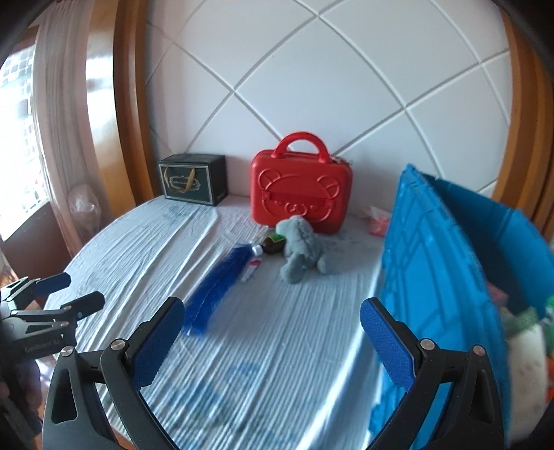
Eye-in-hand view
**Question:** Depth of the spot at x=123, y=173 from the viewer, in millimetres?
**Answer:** Approximately 800 millimetres.

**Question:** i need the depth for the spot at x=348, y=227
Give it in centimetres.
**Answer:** 67.1 centimetres, roughly.

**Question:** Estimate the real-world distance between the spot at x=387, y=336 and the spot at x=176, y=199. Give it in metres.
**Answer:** About 0.883 metres.

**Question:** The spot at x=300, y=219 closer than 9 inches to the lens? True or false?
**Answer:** false

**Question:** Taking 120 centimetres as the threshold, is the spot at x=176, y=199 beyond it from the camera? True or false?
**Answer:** false

